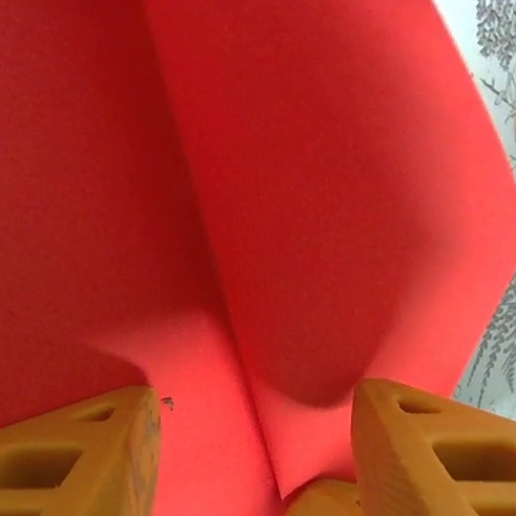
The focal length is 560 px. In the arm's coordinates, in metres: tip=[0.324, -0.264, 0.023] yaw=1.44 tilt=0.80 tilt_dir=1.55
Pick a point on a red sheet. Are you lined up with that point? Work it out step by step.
Red sheet: at (4, 265)
Going straight down, the gripper lands at: (209, 378)
Offset right in the image ~ -0.031 m
Offset up in the image ~ 0.034 m
Image right, in the arm's axes = (cos(yaw), sin(yaw)) = (cos(1.44), sin(1.44)) = (0.130, 0.991)
Image up, in the arm's axes = (-sin(yaw), cos(yaw)) = (-0.991, 0.130)
Move = offset right * image right + offset up * image up = -0.031 * (0.130, 0.991) + 0.034 * (-0.991, 0.130) = (-0.038, -0.026) m
Goal = tip + move = (0.324, -0.264) + (-0.038, -0.026) = (0.286, -0.290) m
Length of the move = sqrt((-0.038)**2 + (-0.026)**2) = 0.046 m
Lined up (within 0.02 m)? 0.046 >= 0.02, so no
